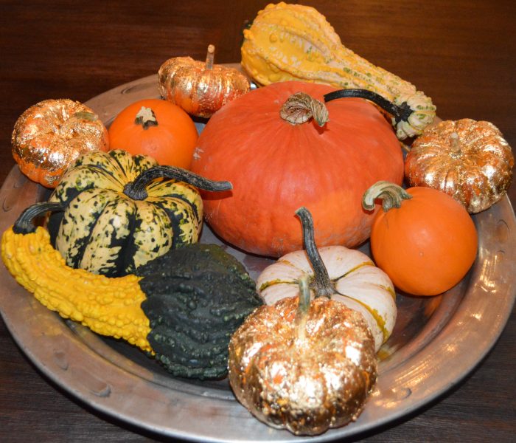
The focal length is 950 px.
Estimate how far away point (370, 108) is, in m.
0.763
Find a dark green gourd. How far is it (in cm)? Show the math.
Position in the image: (195, 307)
Edges: (189, 376), (201, 244)
Apparent size = √((201 - 189)² + (376 - 244)²) = 133 px
True size ≈ 8.8 cm
Distance from the camera = focal length · true size / apparent size = 950 · 8.8 / 133 = 62.9 cm
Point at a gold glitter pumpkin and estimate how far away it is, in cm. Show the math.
Position in the image: (304, 364)
Edges: (228, 362), (376, 364)
Apparent size = √((376 - 228)² + (364 - 362)²) = 148 px
True size ≈ 8.9 cm
Distance from the camera = focal length · true size / apparent size = 950 · 8.9 / 148 = 57.1 cm
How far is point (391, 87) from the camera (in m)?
0.800
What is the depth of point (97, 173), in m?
0.678
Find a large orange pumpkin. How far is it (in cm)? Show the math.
Position in the image: (295, 168)
Edges: (193, 170), (401, 153)
Apparent size = √((401 - 193)² + (170 - 153)²) = 209 px
True size ≈ 15.5 cm
Distance from the camera = focal length · true size / apparent size = 950 · 15.5 / 209 = 70.5 cm
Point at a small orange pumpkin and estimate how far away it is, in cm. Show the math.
Position in the image: (420, 238)
Edges: (373, 184), (458, 280)
Apparent size = √((458 - 373)² + (280 - 184)²) = 128 px
True size ≈ 9.2 cm
Distance from the camera = focal length · true size / apparent size = 950 · 9.2 / 128 = 68.3 cm
